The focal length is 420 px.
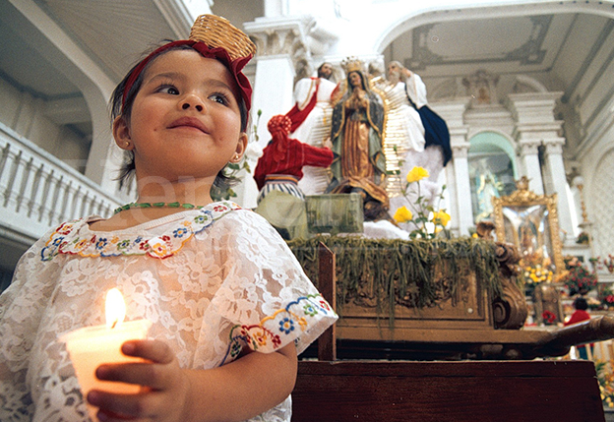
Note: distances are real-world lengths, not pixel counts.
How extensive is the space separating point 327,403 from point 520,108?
1147 centimetres

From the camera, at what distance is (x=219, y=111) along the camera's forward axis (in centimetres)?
73

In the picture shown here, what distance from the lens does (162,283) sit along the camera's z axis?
2.01 ft

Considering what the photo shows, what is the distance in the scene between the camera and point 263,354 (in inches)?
22.0

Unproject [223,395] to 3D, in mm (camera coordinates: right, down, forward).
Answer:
(-97, 216, 495)

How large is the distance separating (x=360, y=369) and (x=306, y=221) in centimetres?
117

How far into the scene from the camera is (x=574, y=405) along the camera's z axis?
93cm

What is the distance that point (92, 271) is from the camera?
0.63 m

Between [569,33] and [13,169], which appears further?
[569,33]

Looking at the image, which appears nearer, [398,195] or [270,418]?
[270,418]

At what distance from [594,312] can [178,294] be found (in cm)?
667

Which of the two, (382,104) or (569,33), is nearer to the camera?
(382,104)

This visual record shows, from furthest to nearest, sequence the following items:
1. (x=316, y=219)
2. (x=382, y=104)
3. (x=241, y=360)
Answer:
(x=382, y=104), (x=316, y=219), (x=241, y=360)

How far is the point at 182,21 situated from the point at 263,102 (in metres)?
1.23

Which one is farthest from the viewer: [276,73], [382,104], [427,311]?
[276,73]

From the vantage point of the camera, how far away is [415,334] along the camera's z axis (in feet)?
5.34

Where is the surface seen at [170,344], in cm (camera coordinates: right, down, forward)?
(-18, 17, 55)

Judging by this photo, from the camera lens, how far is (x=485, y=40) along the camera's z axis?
11.0 meters

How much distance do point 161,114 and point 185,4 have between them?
4532mm

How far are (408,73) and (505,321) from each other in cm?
312

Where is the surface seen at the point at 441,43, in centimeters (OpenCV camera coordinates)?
(352, -439, 1105)

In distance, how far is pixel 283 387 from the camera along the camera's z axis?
1.84ft

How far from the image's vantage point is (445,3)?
760cm
